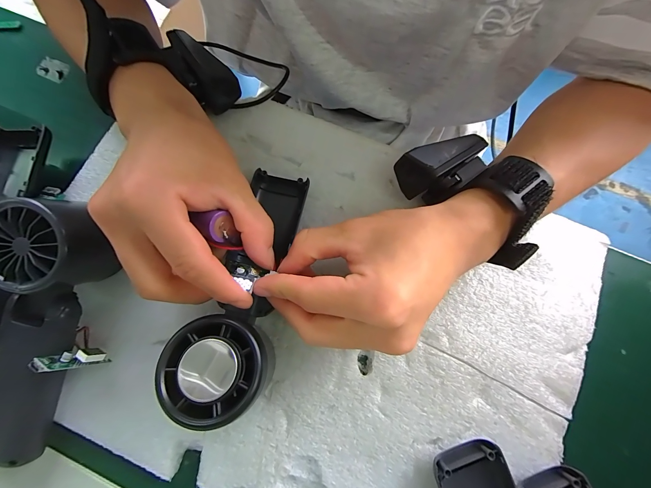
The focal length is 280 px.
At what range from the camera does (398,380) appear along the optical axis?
0.635ft

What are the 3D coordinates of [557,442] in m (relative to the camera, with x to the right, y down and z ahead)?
(0.155, 0.133, 0.186)

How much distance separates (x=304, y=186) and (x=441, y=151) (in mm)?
100

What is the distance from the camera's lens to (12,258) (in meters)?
0.16

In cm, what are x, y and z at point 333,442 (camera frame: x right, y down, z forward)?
(0.6, 13.2, 18.6)

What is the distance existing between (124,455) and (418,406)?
0.20 meters

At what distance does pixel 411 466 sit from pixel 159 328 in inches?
7.76

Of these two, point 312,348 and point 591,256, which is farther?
point 591,256

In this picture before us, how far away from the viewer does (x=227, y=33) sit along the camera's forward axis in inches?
10.96

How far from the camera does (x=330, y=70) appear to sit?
245 mm

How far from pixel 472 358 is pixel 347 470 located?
11.1cm

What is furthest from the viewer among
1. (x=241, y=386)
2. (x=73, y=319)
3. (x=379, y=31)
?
(x=379, y=31)

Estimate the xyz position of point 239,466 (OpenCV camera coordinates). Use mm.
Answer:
(-56, 144, 181)

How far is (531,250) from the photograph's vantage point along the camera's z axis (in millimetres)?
168

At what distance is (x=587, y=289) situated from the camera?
0.692 feet

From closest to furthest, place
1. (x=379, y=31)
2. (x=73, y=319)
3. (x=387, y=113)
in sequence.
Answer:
1. (x=73, y=319)
2. (x=379, y=31)
3. (x=387, y=113)

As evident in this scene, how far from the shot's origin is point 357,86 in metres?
0.26

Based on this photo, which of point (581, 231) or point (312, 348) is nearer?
point (312, 348)

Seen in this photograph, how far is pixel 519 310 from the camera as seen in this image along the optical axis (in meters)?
0.20

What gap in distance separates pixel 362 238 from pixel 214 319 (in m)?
0.09

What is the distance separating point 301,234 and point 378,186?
95mm

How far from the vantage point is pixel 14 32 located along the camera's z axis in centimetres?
26.8

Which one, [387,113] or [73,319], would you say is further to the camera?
[387,113]
